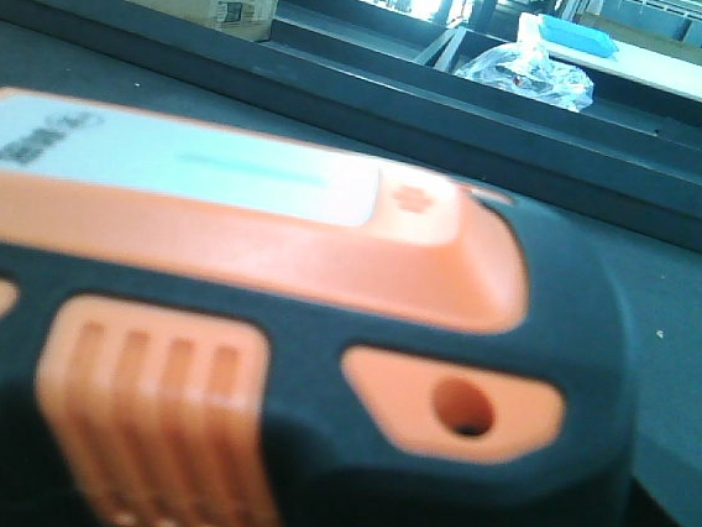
The depth of the plastic bag at column 528, row 72 is 139.5 cm.
Of pixel column 307, row 109 and pixel column 579, row 295, the more remote from the camera is pixel column 307, row 109.
The z-distance from the camera to pixel column 612, row 290 is 7.0 cm.
